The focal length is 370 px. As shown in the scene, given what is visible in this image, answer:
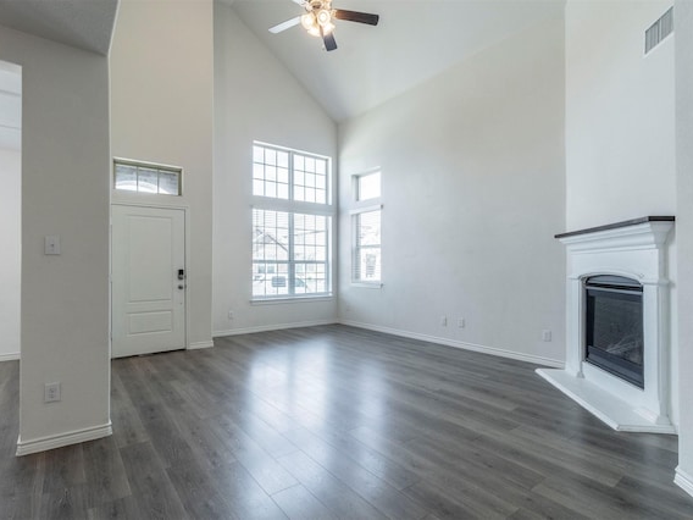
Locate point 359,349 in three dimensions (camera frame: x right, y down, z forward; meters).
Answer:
(0.17, 1.20, 4.97)

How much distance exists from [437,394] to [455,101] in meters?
3.99

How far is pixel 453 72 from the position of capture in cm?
526

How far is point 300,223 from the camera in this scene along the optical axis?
6910 millimetres

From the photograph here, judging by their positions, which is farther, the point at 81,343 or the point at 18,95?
the point at 18,95

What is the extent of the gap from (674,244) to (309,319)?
536cm

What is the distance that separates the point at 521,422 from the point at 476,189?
3.14m

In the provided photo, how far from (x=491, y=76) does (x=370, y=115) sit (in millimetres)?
2366

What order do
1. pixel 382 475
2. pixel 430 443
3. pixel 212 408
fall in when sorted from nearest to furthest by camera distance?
pixel 382 475 < pixel 430 443 < pixel 212 408

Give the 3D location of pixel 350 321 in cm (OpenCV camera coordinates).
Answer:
(8, 116, 698)

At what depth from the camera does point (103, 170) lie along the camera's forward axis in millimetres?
2475

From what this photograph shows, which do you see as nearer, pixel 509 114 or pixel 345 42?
pixel 509 114

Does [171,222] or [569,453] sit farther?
[171,222]

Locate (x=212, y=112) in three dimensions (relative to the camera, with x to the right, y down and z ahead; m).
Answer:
(-1.91, -2.10, 5.32)

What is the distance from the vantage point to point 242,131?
609 cm

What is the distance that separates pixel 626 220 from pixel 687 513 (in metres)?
2.04

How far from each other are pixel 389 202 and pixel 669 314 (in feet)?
13.7

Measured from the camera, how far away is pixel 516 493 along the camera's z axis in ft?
5.99

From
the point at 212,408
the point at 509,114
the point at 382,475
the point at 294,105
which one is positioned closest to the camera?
the point at 382,475

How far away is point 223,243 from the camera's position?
231 inches

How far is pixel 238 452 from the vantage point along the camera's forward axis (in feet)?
7.38

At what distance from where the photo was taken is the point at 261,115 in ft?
20.8

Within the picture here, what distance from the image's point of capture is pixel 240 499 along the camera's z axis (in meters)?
1.79
